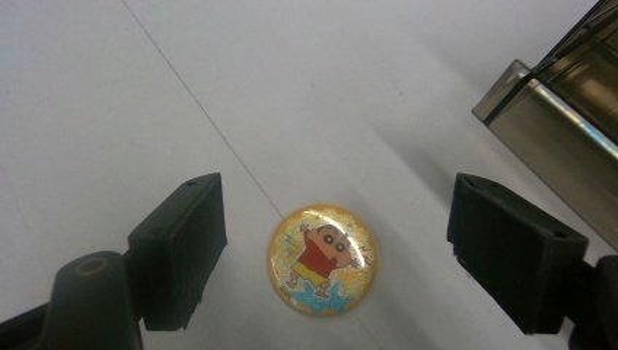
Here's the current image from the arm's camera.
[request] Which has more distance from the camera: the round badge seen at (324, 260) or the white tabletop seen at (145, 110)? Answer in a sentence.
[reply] Given the white tabletop seen at (145, 110) and the round badge seen at (324, 260), the farther one from the lens is the white tabletop.
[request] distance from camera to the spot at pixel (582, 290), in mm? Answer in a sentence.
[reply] The range from the camera to the spot at pixel (582, 290) is 62 mm.
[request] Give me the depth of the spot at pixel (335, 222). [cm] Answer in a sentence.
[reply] The camera sees the spot at pixel (335, 222) at a depth of 13.1 cm.
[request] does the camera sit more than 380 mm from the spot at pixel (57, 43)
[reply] No.
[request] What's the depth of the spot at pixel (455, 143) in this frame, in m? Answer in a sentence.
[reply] The camera sees the spot at pixel (455, 143) at a depth of 0.152 m.
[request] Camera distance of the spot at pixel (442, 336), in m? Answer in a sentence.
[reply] The spot at pixel (442, 336) is at a depth of 0.121 m.
